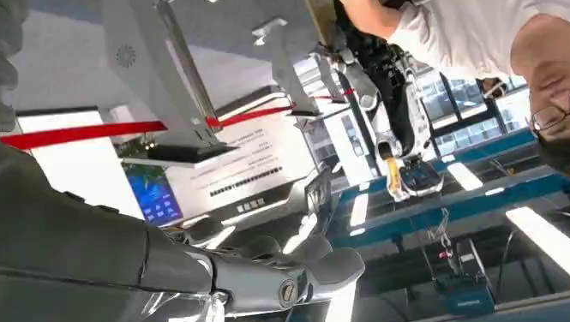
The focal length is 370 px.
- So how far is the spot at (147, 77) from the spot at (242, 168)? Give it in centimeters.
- Around 677.6 cm, point to point.
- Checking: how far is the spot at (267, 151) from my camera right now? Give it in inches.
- 318.3 in from the camera.
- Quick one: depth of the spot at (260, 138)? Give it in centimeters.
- About 806.8 cm from the camera.
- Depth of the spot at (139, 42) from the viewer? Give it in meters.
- Somewhere near 1.445 m.
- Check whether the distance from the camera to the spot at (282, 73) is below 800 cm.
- yes
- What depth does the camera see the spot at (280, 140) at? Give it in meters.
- Somewhere near 8.015 m.
